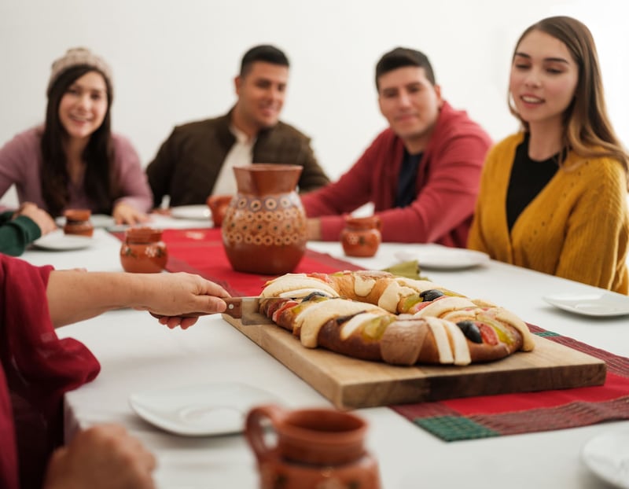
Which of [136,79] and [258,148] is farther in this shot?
[136,79]

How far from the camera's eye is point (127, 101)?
457 cm

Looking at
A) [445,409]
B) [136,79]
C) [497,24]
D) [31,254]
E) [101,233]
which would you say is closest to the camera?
[445,409]

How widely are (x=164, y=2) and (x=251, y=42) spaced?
1.92ft

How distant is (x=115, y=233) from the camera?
95.5 inches

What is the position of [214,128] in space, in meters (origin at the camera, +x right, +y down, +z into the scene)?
(-0.52, -0.60, 3.85)

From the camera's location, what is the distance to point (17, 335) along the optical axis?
980 millimetres

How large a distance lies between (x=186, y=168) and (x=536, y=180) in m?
2.06

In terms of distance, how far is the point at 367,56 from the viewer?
5.11 m

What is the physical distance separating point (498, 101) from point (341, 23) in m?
1.32

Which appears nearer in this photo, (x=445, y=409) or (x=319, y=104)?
(x=445, y=409)

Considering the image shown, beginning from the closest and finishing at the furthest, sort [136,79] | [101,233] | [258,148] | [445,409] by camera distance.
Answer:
[445,409] → [101,233] → [258,148] → [136,79]

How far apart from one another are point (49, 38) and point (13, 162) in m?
1.53

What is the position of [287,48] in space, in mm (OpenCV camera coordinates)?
(-178, -1286, 4910)

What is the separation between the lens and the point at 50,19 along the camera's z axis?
172 inches

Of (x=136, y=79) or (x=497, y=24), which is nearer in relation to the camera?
(x=136, y=79)

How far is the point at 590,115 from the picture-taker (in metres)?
2.10

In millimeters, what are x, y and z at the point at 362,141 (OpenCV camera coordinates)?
(336, -713, 5207)

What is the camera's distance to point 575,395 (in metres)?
0.97

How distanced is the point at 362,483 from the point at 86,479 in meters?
0.28

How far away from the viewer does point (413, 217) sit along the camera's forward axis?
239cm

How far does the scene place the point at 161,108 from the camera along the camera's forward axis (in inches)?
184

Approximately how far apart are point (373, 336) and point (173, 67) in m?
3.96
